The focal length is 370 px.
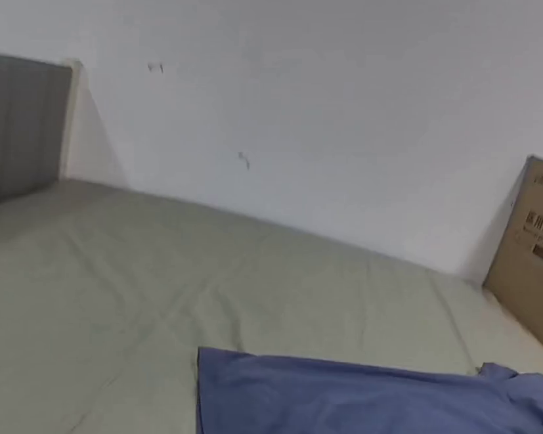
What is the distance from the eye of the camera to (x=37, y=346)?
1.133 ft

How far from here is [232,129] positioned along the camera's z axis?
1122 millimetres

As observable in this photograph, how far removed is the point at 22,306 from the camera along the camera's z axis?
40.6 cm

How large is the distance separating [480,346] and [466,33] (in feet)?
3.168

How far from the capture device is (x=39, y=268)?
51.2 cm

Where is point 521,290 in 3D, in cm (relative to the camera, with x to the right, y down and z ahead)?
(78.8, 20.1, 99.4)

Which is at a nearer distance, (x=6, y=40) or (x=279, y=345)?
(x=279, y=345)

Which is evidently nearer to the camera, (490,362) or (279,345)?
(279,345)

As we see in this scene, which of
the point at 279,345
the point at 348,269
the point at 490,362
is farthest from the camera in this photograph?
the point at 348,269

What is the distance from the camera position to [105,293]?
497mm

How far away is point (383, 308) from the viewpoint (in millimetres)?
721

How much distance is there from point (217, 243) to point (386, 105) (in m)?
0.681

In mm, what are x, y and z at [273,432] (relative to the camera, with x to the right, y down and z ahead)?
(3, 209, 322)

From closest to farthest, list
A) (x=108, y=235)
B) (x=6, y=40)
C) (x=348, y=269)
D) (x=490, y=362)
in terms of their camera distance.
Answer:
1. (x=490, y=362)
2. (x=108, y=235)
3. (x=348, y=269)
4. (x=6, y=40)

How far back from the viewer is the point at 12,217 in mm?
689

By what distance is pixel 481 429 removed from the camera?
0.386 metres

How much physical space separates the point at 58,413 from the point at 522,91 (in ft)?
4.810

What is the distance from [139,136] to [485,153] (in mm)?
1126

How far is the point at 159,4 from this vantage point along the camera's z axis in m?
1.028

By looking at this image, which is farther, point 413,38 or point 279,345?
point 413,38

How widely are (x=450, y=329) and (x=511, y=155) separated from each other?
2.518 feet

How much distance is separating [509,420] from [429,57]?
1.034 metres

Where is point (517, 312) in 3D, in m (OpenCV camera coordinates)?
(0.768, 0.266, 0.975)
